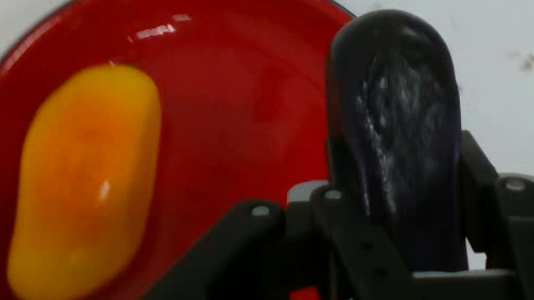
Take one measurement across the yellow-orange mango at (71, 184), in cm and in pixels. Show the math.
Physical span ≈ 6.1 cm
Opposite edges: (19, 178), (150, 194)
Apparent span = √((150 − 19)² + (194 − 178)²) = 132 px
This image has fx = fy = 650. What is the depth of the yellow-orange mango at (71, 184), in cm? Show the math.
Distance = focal length × physical span ÷ apparent span = 650 × 6.1 ÷ 132 = 30.0 cm
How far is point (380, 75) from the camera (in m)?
0.179
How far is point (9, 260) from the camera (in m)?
0.304
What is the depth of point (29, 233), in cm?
29.8
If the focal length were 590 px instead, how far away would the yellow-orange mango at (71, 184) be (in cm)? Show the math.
Distance = focal length × physical span ÷ apparent span = 590 × 6.1 ÷ 132 = 27.3 cm
